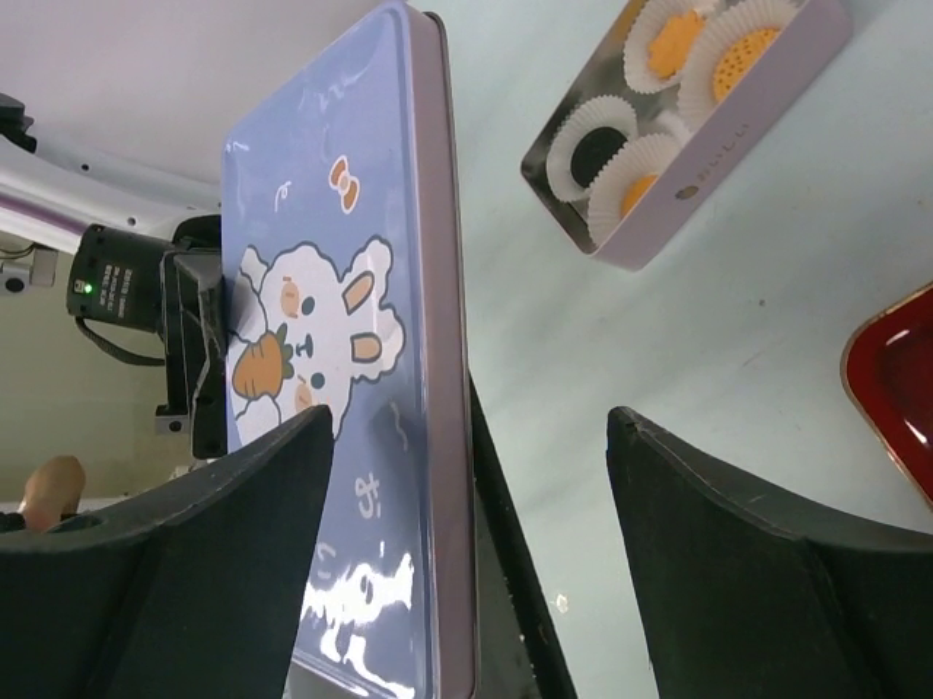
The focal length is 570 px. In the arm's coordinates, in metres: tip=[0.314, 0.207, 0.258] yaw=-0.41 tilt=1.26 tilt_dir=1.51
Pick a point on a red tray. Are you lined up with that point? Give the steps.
Red tray: pixel (889, 356)
Spot straight below the gripper: (468, 417)
Gap right in the image ≈ 0.048 m
Gap up in the image ≈ 0.042 m
Image right, in the arm's axes = (cos(yaw), sin(yaw)) = (cos(-0.41), sin(-0.41)) = (0.917, -0.399)
Image up, in the arm's axes = (-sin(yaw), cos(yaw)) = (0.399, 0.917)
Move = gap right × image right + gap up × image up = 0.048 × (0.917, -0.399) + 0.042 × (0.399, 0.917) = (0.061, 0.019) m
New position = tip + move = (0.314, 0.207) + (0.061, 0.019) = (0.375, 0.226) m
Distance to move = √(0.061² + 0.019²) = 0.064 m
Lined up (within 0.02 m)? 0.064 ≥ 0.02, so no
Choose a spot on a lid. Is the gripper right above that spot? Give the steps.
Lid: pixel (344, 294)
Spot straight below the gripper: (468, 417)
Gap right in the image ≈ -0.029 m
Gap up in the image ≈ 0.036 m
Image right, in the arm's axes = (cos(yaw), sin(yaw)) = (cos(-0.41), sin(-0.41)) = (0.917, -0.399)
Image up, in the arm's axes = (-sin(yaw), cos(yaw)) = (0.399, 0.917)
Move = gap right × image right + gap up × image up = -0.029 × (0.917, -0.399) + 0.036 × (0.399, 0.917) = (-0.012, 0.045) m
New position = tip + move = (0.314, 0.207) + (-0.012, 0.045) = (0.302, 0.252) m
Distance to move = √((-0.012)² + 0.045²) = 0.047 m
Lined up (within 0.02 m)? 0.047 ≥ 0.02, so no
